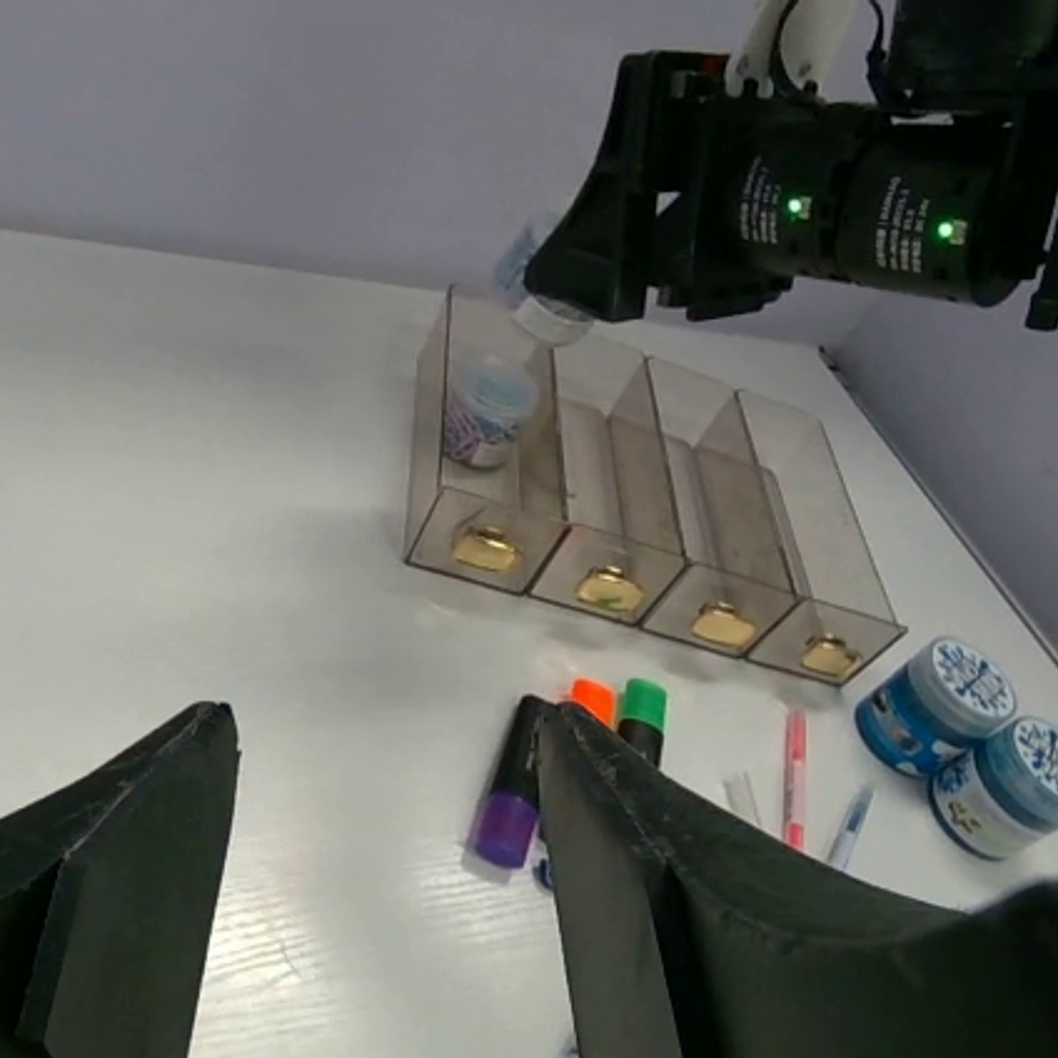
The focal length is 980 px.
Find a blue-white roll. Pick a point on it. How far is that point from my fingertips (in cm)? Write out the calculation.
Where the fingertips would meet: pixel (382, 719), depth: about 14.9 cm
Blue-white roll: pixel (1026, 779), depth: about 55.5 cm
Forward = object depth - fingertip depth = 55.5 - 14.9 = 40.6 cm
Right of the fingertips: about 35.4 cm
Down from the fingertips: about 7.9 cm
Total distance = sqrt(forward^2 + right^2 + down^2) = sqrt(40.6^2 + 35.4^2 + 7.9^2) = 54.4 cm
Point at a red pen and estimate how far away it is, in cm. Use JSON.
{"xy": [794, 717], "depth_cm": 61.6}
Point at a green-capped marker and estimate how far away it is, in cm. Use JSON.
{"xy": [645, 704], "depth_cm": 55.1}
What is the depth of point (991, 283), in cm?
32.2
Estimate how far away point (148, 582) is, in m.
0.504
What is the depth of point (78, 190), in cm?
65.3
